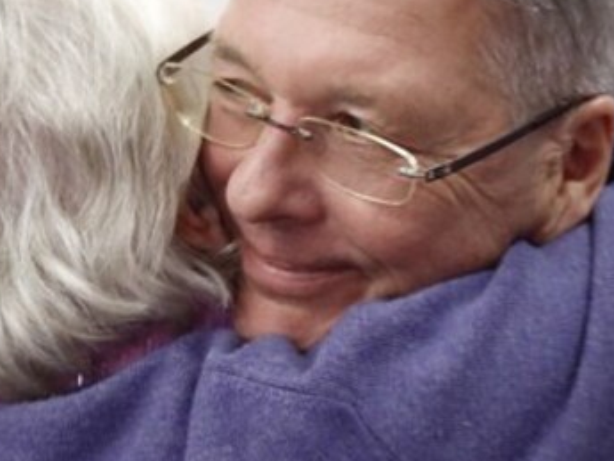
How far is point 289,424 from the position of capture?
2.11 feet

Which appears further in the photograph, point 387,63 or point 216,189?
point 216,189

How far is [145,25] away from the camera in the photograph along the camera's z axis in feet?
2.69

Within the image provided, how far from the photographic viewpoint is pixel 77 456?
704 millimetres

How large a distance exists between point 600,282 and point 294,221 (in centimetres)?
18

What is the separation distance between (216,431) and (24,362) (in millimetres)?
161

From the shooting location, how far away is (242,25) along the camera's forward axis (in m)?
0.74

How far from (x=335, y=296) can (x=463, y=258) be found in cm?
8

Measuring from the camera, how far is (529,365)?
652 millimetres

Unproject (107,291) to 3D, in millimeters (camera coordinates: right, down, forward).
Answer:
(-121, 37, 776)

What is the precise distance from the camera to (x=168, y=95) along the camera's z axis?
2.64 feet

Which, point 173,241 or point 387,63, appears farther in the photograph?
point 173,241

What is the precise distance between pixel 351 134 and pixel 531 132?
0.11 metres

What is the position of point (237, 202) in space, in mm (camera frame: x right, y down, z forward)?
(-41, -17, 751)

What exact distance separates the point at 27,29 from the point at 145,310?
19 centimetres

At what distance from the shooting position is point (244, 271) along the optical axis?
2.63 feet

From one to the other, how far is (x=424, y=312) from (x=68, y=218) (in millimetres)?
240

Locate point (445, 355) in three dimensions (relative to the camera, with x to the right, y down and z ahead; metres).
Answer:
(0.07, 0.06, 0.65)

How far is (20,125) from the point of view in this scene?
0.77 meters

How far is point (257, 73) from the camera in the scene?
74cm
